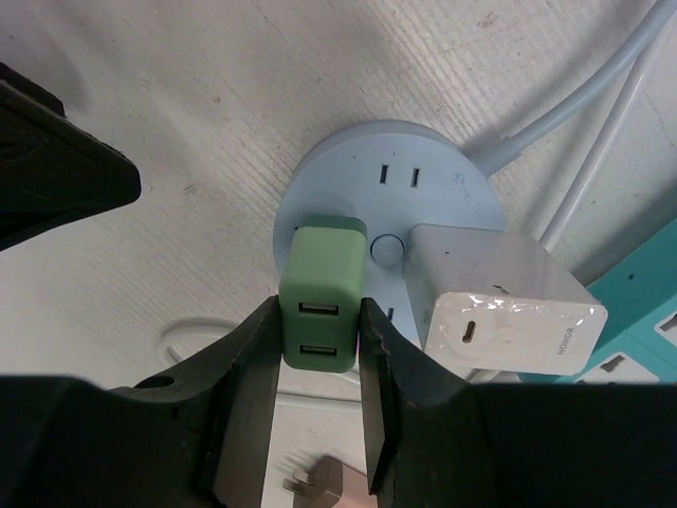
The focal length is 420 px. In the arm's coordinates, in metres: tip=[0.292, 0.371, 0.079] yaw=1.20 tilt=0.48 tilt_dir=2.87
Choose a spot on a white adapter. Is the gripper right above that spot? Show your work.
White adapter: pixel (497, 306)
Going straight down, the gripper lands at: (321, 306)
Gap right in the picture ≈ 0.057 m
Gap up in the picture ≈ 0.011 m
Picture right, in the arm's axes = (cos(yaw), sin(yaw)) = (cos(1.20), sin(1.20)) = (0.362, 0.932)
Picture up, in the arm's axes = (-sin(yaw), cos(yaw)) = (-0.932, 0.362)
Move = gap right · picture right + gap up · picture up = 0.057 · (0.362, 0.932) + 0.011 · (-0.932, 0.362) = (0.010, 0.057) m
New position = tip + move = (0.292, 0.371) + (0.010, 0.057) = (0.302, 0.428) m
Length of the move = √(0.010² + 0.057²) = 0.058 m
Lined up (within 0.02 m)? 0.058 ≥ 0.02, so no
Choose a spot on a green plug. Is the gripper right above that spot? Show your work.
Green plug: pixel (323, 277)
Going straight down, the gripper lands at: (321, 306)
Gap right in the picture ≈ 0.002 m
Gap up in the picture ≈ 0.019 m
Picture right, in the arm's axes = (cos(yaw), sin(yaw)) = (cos(1.20), sin(1.20)) = (0.362, 0.932)
Picture up, in the arm's axes = (-sin(yaw), cos(yaw)) = (-0.932, 0.362)
Move = gap right · picture right + gap up · picture up = 0.002 · (0.362, 0.932) + 0.019 · (-0.932, 0.362) = (-0.017, 0.009) m
New position = tip + move = (0.292, 0.371) + (-0.017, 0.009) = (0.275, 0.380) m
Length of the move = √((-0.017)² + 0.009²) = 0.019 m
Lined up (within 0.02 m)? 0.019 < 0.02, so yes
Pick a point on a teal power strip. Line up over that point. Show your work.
Teal power strip: pixel (636, 349)
Going straight down, the gripper lands at: (321, 306)
Gap right in the picture ≈ 0.137 m
Gap up in the picture ≈ -0.032 m
Picture right, in the arm's axes = (cos(yaw), sin(yaw)) = (cos(1.20), sin(1.20)) = (0.362, 0.932)
Picture up, in the arm's axes = (-sin(yaw), cos(yaw)) = (-0.932, 0.362)
Move = gap right · picture right + gap up · picture up = 0.137 · (0.362, 0.932) + (-0.032) · (-0.932, 0.362) = (0.079, 0.116) m
New position = tip + move = (0.292, 0.371) + (0.079, 0.116) = (0.371, 0.487) m
Length of the move = √(0.079² + 0.116²) = 0.140 m
Lined up before moving (within 0.02 m)? 0.140 ≥ 0.02, so no
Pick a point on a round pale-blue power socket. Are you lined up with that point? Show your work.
Round pale-blue power socket: pixel (396, 175)
Going straight down, the gripper lands at: (321, 306)
Gap right in the picture ≈ 0.027 m
Gap up in the picture ≈ 0.040 m
Picture right, in the arm's axes = (cos(yaw), sin(yaw)) = (cos(1.20), sin(1.20)) = (0.362, 0.932)
Picture up, in the arm's axes = (-sin(yaw), cos(yaw)) = (-0.932, 0.362)
Move = gap right · picture right + gap up · picture up = 0.027 · (0.362, 0.932) + 0.040 · (-0.932, 0.362) = (-0.028, 0.040) m
New position = tip + move = (0.292, 0.371) + (-0.028, 0.040) = (0.264, 0.411) m
Length of the move = √((-0.028)² + 0.040²) = 0.049 m
Lined up (within 0.02 m)? 0.049 ≥ 0.02, so no
